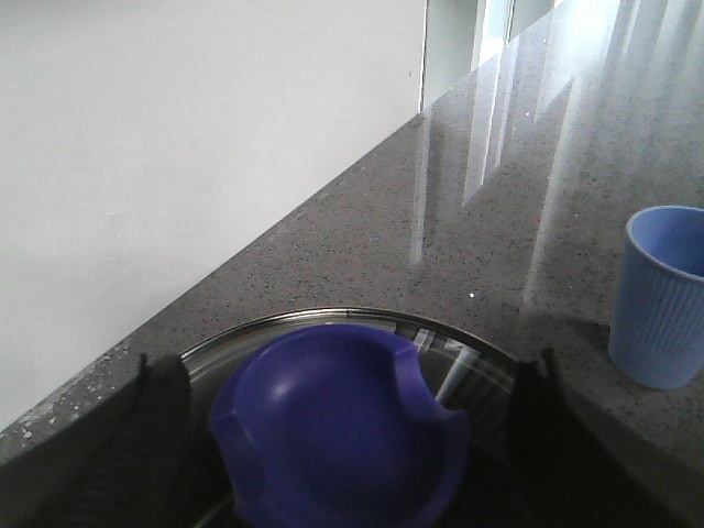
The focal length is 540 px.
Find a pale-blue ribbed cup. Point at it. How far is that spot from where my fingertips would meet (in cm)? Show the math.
Where the fingertips would meet: at (350, 395), depth ≈ 11.6 cm
Pale-blue ribbed cup: at (656, 341), depth ≈ 34.9 cm
Ahead = object depth − fingertip depth = 34.9 − 11.6 = 23.3 cm
Right of the fingertips ≈ 19.4 cm
Down from the fingertips ≈ 3.1 cm
Distance = √(ahead² + right² + down²) = √(23.3² + 19.4² + 3.1²) = 30.5 cm
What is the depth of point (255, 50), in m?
0.45
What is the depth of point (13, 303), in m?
0.34
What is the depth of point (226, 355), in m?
0.22
